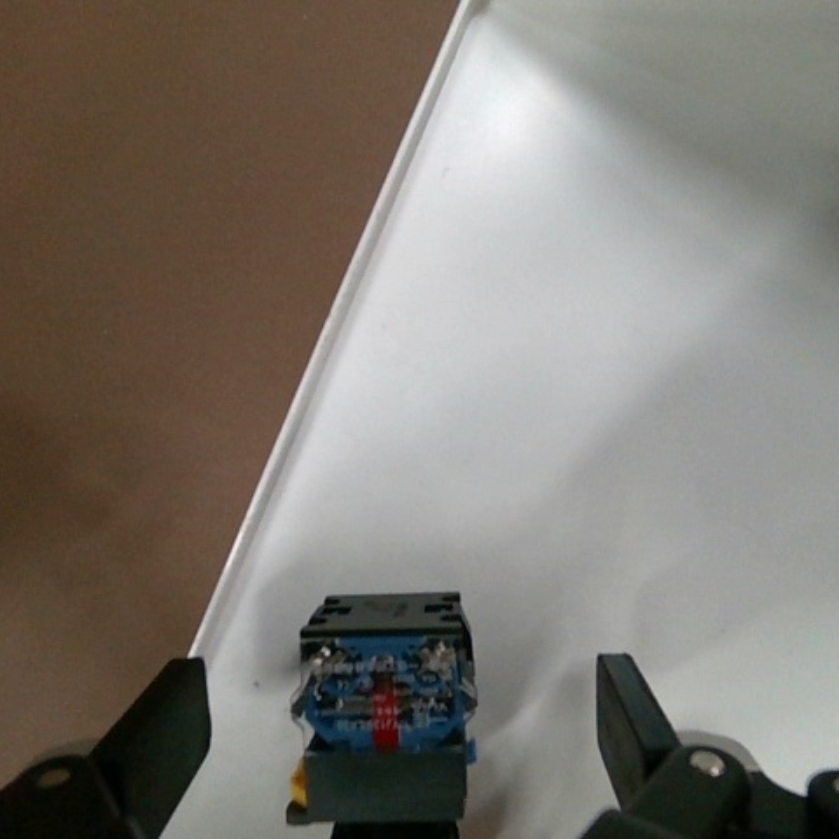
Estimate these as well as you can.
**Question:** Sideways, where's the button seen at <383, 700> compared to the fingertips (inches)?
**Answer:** 0.1 left

